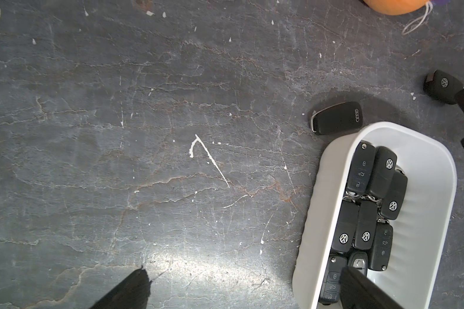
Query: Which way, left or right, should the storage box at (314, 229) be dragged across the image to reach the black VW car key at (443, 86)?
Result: right
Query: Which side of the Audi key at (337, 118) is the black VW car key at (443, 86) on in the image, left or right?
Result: right
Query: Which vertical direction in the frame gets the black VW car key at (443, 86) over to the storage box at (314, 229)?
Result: down
